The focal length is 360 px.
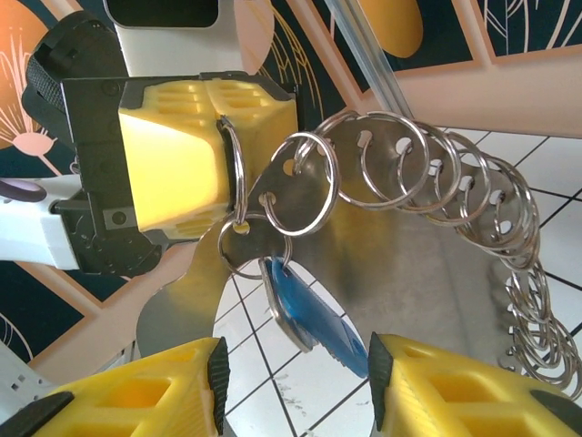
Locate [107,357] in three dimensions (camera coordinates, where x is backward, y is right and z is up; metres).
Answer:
(-0.762, -0.391, -0.288)

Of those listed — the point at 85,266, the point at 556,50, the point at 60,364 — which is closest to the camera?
the point at 85,266

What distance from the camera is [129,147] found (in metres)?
0.09

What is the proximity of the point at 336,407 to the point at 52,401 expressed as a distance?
1.193 feet

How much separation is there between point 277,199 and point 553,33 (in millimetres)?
506

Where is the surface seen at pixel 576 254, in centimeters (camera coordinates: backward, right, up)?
(-34.8, 28.0, -3.1)

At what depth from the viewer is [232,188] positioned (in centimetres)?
8.4

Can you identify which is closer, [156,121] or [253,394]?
[156,121]

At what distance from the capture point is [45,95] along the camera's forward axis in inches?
7.88

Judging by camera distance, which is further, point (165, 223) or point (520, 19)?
point (520, 19)

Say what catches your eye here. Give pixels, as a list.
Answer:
- key (318,319)
- keyring (470,224)

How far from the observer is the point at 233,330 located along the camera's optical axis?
58.7 centimetres

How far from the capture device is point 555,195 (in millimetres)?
414

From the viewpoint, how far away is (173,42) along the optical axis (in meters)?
0.15

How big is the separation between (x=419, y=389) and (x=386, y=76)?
78.8 cm

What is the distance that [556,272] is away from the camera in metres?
0.35

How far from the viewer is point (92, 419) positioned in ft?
0.19

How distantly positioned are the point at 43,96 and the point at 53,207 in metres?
0.08
